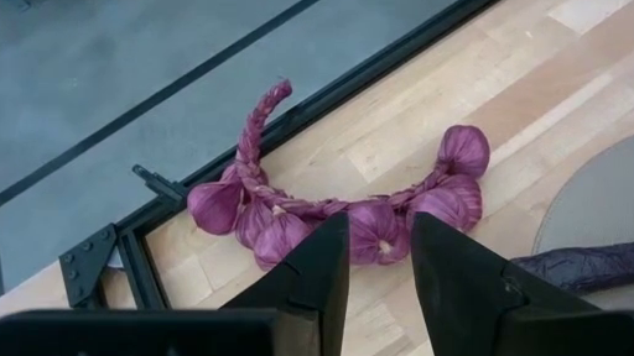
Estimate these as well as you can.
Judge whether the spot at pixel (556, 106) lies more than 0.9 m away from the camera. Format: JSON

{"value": false}

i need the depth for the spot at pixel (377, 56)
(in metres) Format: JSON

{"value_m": 0.460}

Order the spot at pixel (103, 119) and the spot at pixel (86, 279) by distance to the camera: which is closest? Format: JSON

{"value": "spot at pixel (86, 279)"}

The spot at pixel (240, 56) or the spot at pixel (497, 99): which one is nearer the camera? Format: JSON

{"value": "spot at pixel (497, 99)"}

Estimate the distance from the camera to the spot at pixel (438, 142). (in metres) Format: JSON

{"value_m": 0.398}

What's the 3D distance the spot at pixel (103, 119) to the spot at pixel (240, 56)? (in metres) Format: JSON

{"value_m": 0.731}

